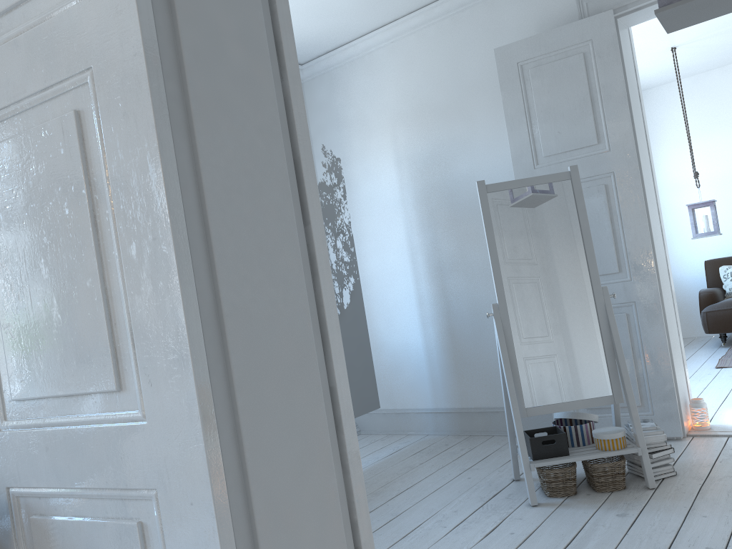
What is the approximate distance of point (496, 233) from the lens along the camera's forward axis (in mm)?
3039

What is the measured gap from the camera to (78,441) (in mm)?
1144

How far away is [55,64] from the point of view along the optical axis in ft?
3.64

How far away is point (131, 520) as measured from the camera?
110 cm

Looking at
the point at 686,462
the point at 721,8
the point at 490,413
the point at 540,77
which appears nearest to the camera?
the point at 721,8

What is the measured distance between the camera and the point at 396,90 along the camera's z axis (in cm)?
439

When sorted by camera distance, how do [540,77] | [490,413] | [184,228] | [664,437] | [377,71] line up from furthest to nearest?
[377,71]
[490,413]
[540,77]
[664,437]
[184,228]

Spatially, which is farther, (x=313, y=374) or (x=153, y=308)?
(x=313, y=374)

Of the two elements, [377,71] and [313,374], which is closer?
[313,374]

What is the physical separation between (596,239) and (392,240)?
1.47m

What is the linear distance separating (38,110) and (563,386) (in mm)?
2479

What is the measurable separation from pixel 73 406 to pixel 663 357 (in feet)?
10.2

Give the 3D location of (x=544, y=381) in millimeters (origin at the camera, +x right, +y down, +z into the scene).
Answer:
(832, 444, 2957)

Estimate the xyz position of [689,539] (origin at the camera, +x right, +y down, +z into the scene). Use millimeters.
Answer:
(1146, 897, 2246)

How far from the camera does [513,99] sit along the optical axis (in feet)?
12.1

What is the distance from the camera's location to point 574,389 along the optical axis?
294cm

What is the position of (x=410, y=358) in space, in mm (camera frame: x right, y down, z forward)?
(318, 514, 4507)

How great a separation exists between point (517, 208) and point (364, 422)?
236 centimetres

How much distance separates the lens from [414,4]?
404 centimetres

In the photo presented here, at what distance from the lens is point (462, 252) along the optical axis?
4.19 meters

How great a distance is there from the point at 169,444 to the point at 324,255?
473mm

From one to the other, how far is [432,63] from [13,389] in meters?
3.60

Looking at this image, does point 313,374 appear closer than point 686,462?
Yes
